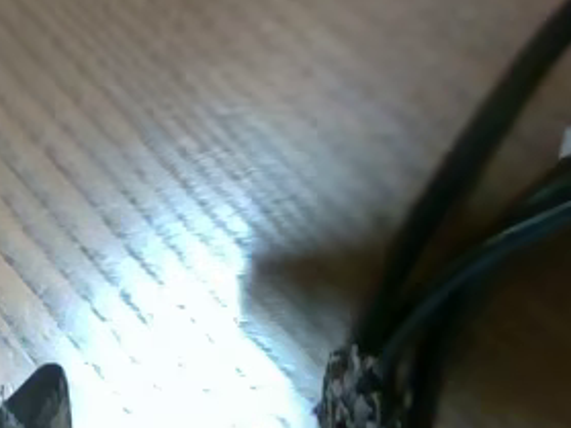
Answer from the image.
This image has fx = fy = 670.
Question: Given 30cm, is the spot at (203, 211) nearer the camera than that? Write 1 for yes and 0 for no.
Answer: 1

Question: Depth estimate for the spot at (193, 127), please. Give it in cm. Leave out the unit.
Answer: 12.3

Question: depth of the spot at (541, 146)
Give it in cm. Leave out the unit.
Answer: 10.8

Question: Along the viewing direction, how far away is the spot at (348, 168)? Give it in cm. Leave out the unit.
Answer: 11.6

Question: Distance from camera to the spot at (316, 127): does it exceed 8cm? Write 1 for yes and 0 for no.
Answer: 1

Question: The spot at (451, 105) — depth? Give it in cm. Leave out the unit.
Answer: 11.1

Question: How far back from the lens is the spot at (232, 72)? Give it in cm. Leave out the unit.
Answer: 12.0

